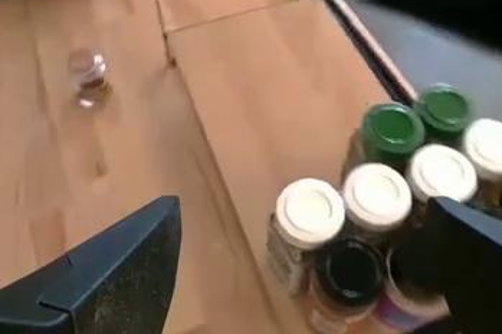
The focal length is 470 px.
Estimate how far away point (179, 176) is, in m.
0.49
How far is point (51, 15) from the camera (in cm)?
62.8
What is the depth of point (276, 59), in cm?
52.5
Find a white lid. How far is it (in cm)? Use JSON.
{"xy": [376, 189], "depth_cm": 31.2}
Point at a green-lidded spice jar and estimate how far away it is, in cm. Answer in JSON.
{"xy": [389, 136], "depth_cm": 33.6}
